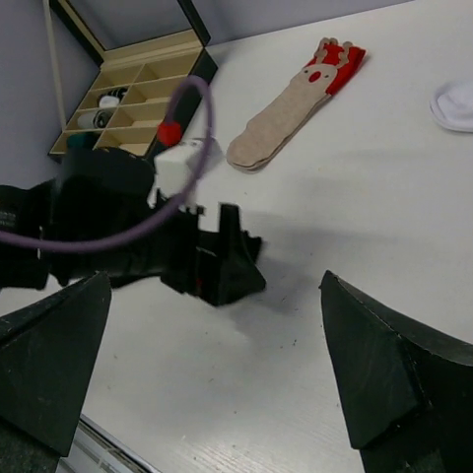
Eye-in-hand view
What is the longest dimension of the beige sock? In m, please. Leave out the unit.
0.238
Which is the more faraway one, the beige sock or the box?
box
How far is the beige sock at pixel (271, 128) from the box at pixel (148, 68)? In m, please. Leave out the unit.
0.377
